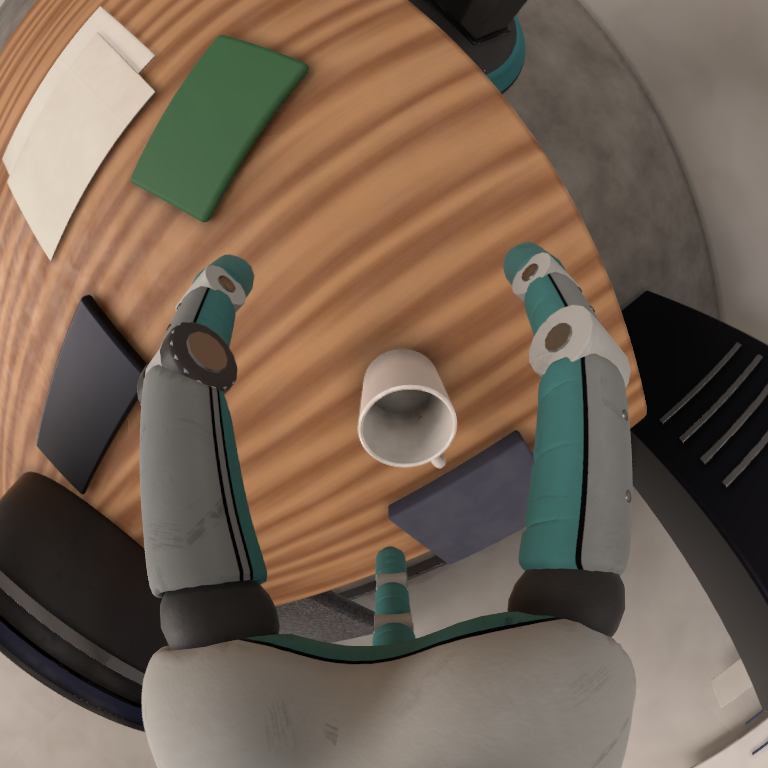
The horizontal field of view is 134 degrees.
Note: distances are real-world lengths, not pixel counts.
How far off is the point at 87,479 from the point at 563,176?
5.162 feet

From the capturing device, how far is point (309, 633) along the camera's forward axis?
45.74 inches

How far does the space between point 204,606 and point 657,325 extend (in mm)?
1344

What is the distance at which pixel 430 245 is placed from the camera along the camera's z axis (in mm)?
309

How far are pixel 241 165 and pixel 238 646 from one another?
37.0 cm

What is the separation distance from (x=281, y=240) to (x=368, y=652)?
34.0 centimetres

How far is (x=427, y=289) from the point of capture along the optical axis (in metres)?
0.329

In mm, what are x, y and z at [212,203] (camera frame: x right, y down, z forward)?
(-174, -183, 266)

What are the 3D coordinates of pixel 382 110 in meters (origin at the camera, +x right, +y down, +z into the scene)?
(-0.001, -0.268, 0.243)

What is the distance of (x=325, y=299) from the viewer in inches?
13.06

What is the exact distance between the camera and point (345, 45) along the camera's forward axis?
0.204m

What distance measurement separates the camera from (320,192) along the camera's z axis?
281mm

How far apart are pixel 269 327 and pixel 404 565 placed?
0.913 ft

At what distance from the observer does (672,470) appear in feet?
1.845

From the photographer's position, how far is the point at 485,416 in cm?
40.2

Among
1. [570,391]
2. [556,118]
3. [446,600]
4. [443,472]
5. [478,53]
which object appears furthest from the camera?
[446,600]

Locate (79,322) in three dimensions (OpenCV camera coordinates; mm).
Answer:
(-411, -83, 301)

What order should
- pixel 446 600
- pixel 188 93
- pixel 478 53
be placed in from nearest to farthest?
pixel 188 93 < pixel 478 53 < pixel 446 600

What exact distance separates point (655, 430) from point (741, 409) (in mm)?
272

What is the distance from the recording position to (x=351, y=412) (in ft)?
1.293

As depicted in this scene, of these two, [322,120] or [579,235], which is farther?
[579,235]

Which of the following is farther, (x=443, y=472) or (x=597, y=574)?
(x=443, y=472)

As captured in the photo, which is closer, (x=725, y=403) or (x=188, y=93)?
(x=188, y=93)
